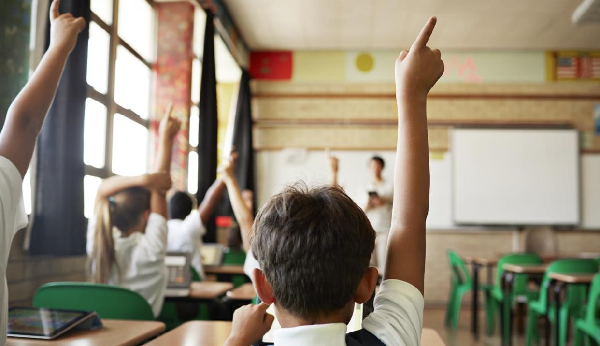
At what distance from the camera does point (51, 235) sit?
2.72 m

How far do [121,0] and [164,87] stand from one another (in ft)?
3.13

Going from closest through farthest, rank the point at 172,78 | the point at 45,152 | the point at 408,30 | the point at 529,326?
the point at 45,152
the point at 529,326
the point at 172,78
the point at 408,30

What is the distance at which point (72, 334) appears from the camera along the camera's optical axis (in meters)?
1.37

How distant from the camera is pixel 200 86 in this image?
5.34m

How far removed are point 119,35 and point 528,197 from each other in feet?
18.4

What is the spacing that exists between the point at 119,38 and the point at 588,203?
6.31m

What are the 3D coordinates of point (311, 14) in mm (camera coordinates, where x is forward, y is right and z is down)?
(6281, 141, -1884)

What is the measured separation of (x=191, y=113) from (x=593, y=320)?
14.6 feet

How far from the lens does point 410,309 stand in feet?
2.71

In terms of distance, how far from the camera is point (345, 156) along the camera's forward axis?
7445 millimetres

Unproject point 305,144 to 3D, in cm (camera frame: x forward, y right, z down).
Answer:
(753, 8, -41)

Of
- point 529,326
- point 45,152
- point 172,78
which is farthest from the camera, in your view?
point 172,78

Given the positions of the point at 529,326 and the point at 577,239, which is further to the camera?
the point at 577,239

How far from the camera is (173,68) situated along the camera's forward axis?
5227 mm

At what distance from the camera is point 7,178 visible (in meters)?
1.01

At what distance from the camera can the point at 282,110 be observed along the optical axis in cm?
761

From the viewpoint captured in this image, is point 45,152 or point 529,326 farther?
point 529,326

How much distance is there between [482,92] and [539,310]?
4072mm

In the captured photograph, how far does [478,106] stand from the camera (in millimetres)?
7410

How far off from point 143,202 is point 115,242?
213mm

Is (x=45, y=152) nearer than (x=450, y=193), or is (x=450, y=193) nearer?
(x=45, y=152)

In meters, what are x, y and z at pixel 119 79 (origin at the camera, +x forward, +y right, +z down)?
(4.39, -1.51, -0.77)
